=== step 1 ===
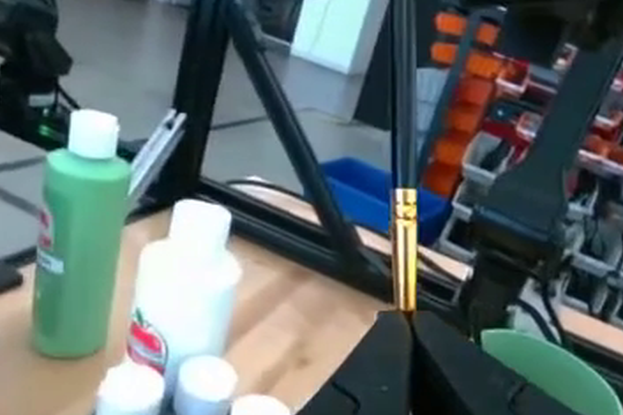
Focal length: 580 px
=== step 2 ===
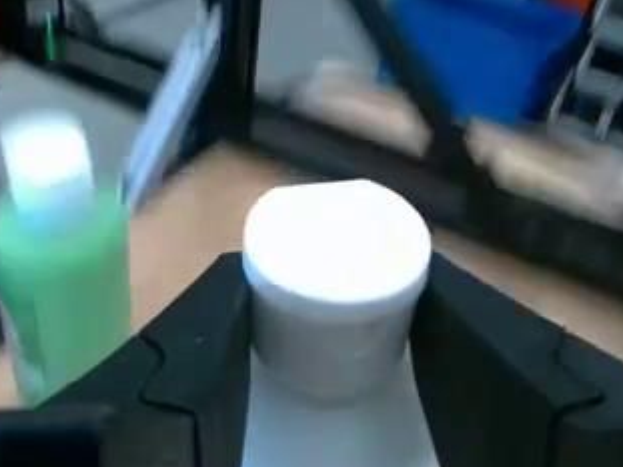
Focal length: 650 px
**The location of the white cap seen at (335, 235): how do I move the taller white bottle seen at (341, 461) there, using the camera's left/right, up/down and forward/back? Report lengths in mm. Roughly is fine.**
left: 1 mm; up: 34 mm; back: 3 mm

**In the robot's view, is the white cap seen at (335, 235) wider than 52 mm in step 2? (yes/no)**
no

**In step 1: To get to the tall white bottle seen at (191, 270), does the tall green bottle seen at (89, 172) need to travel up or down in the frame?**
down

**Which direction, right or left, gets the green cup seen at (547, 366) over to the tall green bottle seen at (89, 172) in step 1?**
left

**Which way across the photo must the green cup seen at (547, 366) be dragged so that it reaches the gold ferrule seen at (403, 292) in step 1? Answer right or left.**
left

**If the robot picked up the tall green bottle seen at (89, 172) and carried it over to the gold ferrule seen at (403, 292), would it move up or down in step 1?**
down

